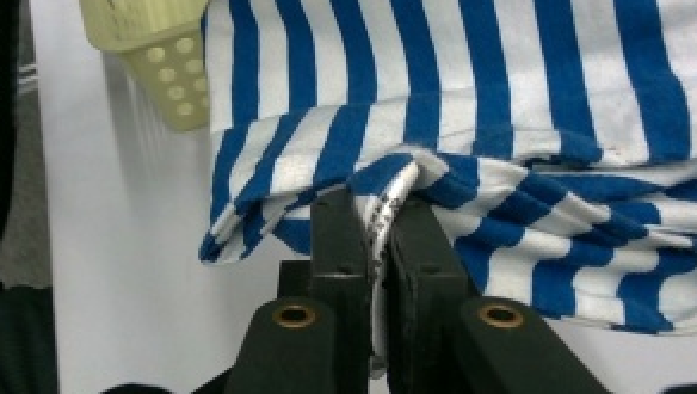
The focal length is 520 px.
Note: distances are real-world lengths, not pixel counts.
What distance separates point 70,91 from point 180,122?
96 mm

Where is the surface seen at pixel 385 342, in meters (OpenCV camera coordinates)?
(0.006, 0.025, 0.090)

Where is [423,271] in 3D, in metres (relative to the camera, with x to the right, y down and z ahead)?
(0.011, 0.011, 0.079)

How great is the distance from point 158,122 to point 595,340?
0.882 ft

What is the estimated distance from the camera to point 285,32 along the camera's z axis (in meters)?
0.149

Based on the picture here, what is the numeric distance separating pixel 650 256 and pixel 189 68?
22.6cm

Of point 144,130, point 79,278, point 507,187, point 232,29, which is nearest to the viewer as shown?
point 507,187

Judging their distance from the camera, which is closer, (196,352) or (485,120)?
(485,120)

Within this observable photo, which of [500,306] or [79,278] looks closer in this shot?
[500,306]

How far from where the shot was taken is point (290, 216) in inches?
4.89

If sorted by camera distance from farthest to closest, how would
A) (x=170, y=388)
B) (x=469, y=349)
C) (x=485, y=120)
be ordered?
(x=170, y=388) → (x=485, y=120) → (x=469, y=349)

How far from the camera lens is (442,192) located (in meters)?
0.107

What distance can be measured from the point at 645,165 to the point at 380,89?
0.209 ft

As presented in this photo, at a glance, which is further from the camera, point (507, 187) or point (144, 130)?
point (144, 130)

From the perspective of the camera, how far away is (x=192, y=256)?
27.3 centimetres

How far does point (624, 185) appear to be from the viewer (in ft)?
0.339

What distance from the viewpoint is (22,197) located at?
108.7 centimetres

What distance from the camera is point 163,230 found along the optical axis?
0.282 meters

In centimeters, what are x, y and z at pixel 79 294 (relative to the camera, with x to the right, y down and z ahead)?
(-14.2, 5.2, 26.6)

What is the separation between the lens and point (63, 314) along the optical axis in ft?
0.856

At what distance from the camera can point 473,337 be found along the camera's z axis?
6.6 centimetres

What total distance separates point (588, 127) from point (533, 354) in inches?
2.59

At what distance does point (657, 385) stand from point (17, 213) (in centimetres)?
118.8
